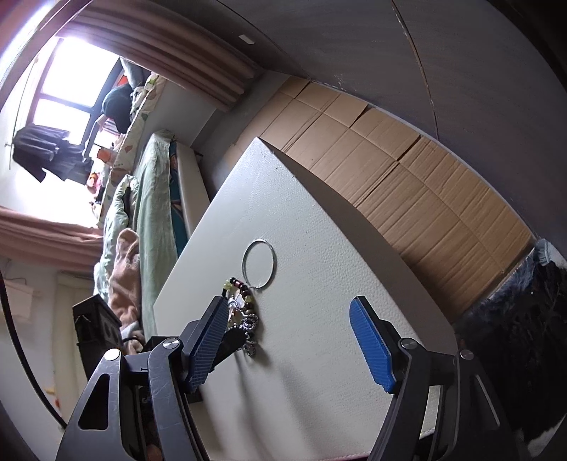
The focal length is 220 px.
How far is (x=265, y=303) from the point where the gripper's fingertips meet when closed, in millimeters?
81

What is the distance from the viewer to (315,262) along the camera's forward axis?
0.575ft

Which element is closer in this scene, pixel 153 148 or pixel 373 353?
pixel 373 353

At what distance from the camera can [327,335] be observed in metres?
0.155

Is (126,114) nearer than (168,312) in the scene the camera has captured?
No

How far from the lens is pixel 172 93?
1.128 m

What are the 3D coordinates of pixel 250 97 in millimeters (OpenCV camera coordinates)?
(-254, -1026, 1268)

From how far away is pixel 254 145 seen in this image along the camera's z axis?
0.267m

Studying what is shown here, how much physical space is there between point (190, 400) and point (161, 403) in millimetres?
300

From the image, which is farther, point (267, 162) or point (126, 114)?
point (126, 114)

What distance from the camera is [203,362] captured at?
0.077m

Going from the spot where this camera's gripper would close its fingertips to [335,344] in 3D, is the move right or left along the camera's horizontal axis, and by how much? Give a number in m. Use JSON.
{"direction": "right", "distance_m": 0.035}

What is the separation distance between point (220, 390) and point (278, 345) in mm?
132

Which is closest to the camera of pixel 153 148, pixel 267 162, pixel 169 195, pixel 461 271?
pixel 267 162

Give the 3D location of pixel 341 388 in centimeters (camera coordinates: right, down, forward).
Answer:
(4.1, 10.8, 13.5)

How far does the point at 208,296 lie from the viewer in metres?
0.278

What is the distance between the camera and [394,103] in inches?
20.31

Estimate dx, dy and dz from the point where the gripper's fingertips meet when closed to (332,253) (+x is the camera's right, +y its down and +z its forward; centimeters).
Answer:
(3.4, -3.0, 3.6)

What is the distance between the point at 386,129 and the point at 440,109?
0.264m

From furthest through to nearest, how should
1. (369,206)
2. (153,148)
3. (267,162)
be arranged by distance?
(153,148), (369,206), (267,162)

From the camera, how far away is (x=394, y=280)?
16.8 centimetres

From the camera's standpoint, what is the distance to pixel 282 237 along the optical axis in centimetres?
20.4

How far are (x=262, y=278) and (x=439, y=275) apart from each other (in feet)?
1.522

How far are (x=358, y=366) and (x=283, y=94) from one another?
128.7cm

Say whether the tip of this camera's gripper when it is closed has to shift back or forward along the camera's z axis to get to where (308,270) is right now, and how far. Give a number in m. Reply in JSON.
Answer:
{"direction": "forward", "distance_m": 0.049}

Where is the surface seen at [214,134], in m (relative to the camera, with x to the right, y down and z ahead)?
(-0.561, -0.850, 1.477)

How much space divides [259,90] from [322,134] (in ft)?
2.666
